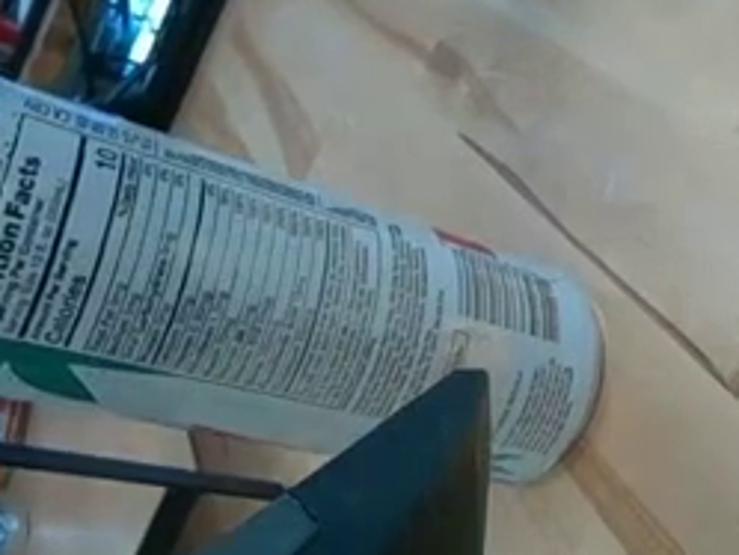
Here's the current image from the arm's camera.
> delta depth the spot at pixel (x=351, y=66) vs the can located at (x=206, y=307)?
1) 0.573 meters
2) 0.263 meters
2
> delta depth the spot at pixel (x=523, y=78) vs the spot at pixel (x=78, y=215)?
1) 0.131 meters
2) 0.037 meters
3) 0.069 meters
1
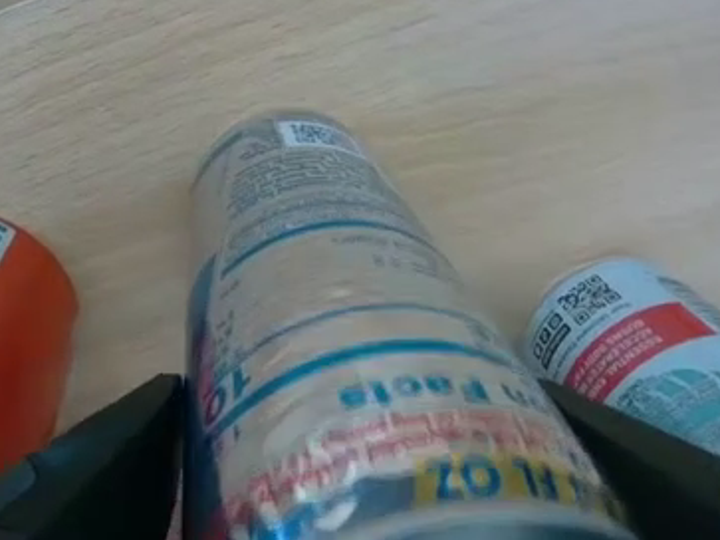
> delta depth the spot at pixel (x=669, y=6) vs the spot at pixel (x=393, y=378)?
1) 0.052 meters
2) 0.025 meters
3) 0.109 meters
3
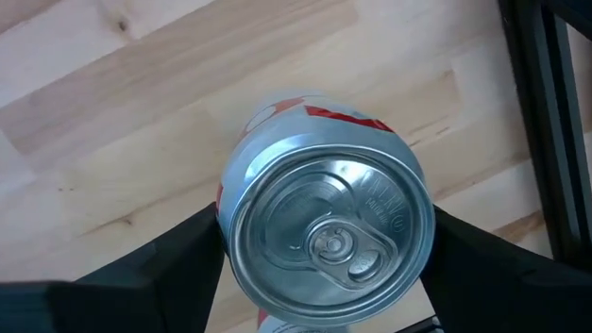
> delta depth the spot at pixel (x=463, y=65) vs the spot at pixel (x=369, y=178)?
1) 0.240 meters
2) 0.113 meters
2
